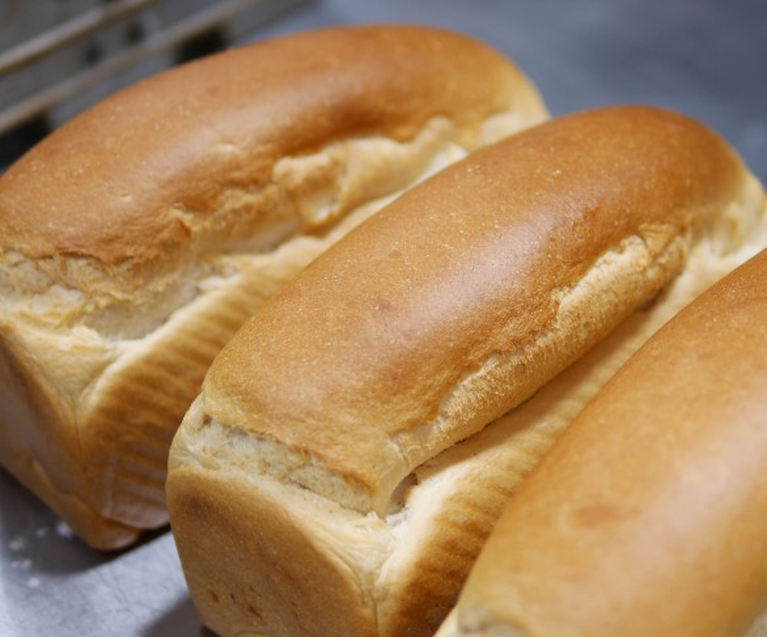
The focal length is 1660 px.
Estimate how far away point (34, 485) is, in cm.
67.3
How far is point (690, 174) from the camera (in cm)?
63.3
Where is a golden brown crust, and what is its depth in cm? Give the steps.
Position in the image: (467, 296)
Edge pixels: (251, 433), (715, 135)
Span in pixels = sqrt((715 - 251)^2 + (433 - 135)^2) = 551 px
Actual span ≈ 19.0 cm
Distance = focal length * actual span / span in pixels = 1660 * 19.0 / 551 = 57.2 cm
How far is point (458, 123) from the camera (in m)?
0.71
